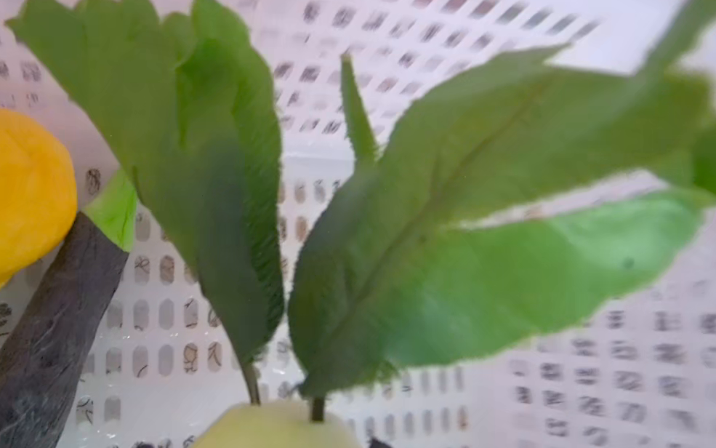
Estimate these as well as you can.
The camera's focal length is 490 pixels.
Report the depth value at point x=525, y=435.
9.1in
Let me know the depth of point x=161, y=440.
7.0in
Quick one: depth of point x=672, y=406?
7.6in
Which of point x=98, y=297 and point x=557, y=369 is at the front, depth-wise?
Point x=98, y=297
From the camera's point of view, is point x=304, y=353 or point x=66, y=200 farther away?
Point x=66, y=200
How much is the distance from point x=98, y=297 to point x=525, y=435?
7.2in
